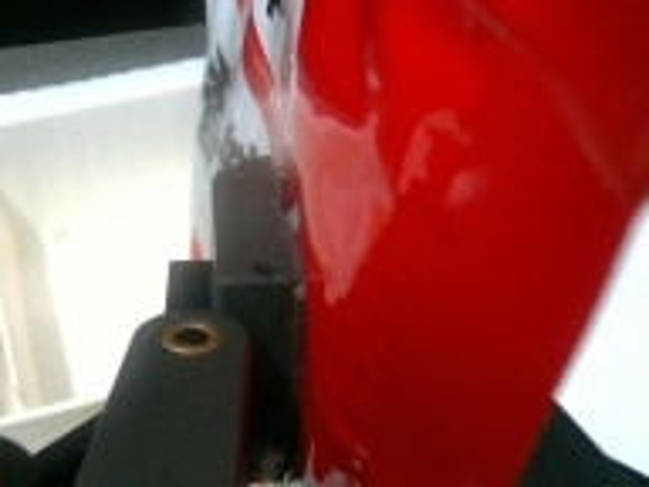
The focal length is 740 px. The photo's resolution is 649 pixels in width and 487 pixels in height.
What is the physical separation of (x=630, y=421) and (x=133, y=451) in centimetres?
36.5

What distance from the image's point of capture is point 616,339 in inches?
16.21

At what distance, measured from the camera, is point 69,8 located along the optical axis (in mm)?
1246

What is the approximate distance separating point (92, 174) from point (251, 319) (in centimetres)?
32.6

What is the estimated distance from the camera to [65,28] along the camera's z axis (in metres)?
1.28

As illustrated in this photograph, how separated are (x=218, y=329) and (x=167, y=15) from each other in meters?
1.37

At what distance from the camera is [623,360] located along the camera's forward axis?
0.40 m

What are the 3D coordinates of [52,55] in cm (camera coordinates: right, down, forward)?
(-59.0, -40.8, 150.3)

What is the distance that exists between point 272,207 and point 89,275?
325 millimetres

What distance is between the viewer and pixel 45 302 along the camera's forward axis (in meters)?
0.38

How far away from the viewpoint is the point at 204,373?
0.07m

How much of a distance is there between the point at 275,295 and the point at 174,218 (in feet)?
1.17

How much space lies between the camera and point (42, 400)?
33.6 centimetres

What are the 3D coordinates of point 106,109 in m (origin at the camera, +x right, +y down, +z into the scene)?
(-0.111, -0.068, 0.359)

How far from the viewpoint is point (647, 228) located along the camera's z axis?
0.47 metres

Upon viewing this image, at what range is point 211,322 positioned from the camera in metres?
0.08

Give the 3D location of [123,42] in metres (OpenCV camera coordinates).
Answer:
(-0.416, -0.417, 1.454)
